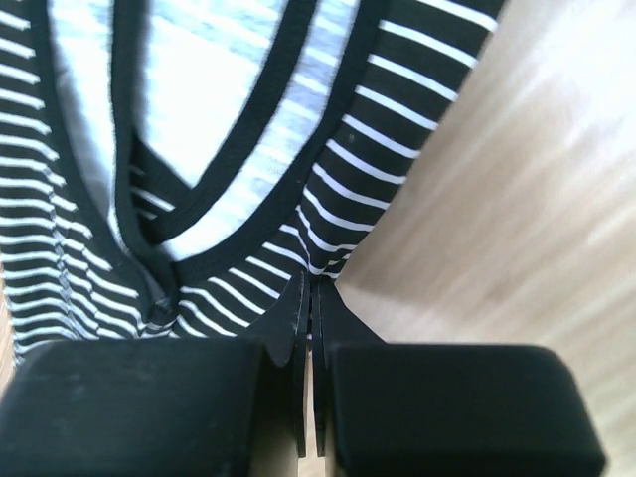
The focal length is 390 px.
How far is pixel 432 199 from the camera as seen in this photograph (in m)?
0.131

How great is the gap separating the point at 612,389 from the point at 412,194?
0.093 meters

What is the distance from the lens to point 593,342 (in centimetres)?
12.6

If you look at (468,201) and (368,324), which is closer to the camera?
(468,201)

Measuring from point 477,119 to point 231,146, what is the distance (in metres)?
0.086

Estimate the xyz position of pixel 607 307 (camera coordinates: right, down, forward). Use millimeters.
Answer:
(91, 22, 121)

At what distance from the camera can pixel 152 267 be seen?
17.9 cm

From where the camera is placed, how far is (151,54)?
146 mm

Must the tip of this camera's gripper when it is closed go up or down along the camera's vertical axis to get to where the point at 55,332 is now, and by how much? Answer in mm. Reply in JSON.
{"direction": "down", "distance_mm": 38}

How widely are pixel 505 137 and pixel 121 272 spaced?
0.172 meters

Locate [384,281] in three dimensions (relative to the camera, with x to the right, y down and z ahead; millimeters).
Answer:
(24, 16, 147)

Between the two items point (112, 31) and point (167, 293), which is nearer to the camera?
point (112, 31)

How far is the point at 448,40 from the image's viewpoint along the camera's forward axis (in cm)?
11.0

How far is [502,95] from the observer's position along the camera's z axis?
0.114 m

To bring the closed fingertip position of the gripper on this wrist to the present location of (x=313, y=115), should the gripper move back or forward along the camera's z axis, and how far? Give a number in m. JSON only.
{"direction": "back", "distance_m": 0.018}

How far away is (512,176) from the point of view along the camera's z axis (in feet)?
0.394

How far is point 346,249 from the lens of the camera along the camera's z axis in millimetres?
136

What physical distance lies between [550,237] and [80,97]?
19.0cm

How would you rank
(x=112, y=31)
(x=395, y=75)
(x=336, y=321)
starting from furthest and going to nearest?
(x=112, y=31), (x=395, y=75), (x=336, y=321)

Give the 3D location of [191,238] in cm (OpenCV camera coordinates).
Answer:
(-5.5, 0.0, 16.8)

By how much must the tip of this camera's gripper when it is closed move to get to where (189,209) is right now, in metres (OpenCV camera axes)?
(-0.052, -0.030, 0.014)

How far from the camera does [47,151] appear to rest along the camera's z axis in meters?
0.184

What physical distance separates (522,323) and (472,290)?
0.020 m

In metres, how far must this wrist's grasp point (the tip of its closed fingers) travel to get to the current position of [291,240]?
0.019

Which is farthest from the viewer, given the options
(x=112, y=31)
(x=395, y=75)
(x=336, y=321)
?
(x=112, y=31)

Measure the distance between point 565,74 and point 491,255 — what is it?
57 mm

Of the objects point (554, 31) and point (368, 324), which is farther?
point (368, 324)
